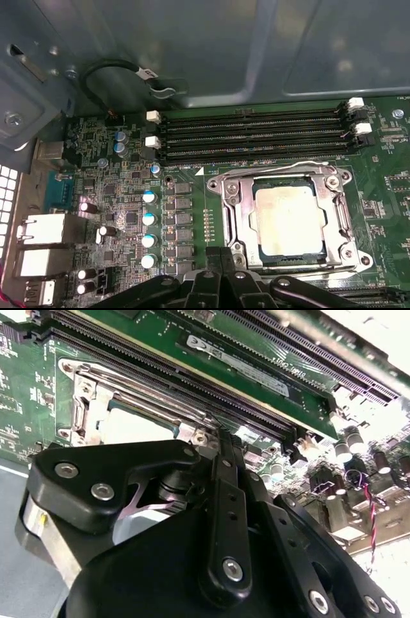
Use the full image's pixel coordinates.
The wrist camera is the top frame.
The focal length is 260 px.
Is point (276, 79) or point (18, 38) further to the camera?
point (276, 79)

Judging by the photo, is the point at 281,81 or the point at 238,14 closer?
the point at 238,14

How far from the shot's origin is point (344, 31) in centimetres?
13.9

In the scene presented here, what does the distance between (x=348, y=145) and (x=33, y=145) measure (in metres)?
0.216

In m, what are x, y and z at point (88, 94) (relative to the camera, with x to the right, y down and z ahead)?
(-0.075, -0.040, 0.163)

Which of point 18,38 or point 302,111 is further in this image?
point 302,111

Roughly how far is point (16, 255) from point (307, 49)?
0.677ft

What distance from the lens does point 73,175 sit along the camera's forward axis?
188mm

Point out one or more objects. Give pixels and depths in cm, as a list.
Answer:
- cpu (288, 220): 16.4 cm
- green motherboard (186, 212): 17.4 cm

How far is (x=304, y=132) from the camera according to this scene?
190 mm

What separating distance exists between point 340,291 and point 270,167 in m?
0.089

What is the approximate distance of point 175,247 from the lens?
0.168 metres

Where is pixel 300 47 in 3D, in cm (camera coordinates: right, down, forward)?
(5.7, -6.4, 14.9)

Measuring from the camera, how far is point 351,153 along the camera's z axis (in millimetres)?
184

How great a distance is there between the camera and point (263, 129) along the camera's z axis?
0.192 meters

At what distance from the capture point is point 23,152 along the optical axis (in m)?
0.156

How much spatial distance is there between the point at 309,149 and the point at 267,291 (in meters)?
0.113

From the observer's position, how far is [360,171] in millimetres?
181
